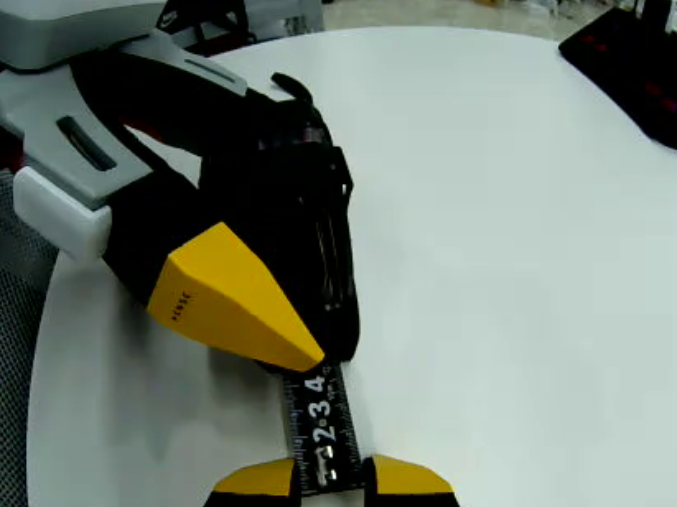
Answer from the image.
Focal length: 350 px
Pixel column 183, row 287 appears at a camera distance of 3 in.
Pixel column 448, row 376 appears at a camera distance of 5 in.
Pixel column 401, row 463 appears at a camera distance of 4 in.
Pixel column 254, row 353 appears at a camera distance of 4 in.
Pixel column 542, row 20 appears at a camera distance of 101 in.
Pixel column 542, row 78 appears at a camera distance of 12 in.
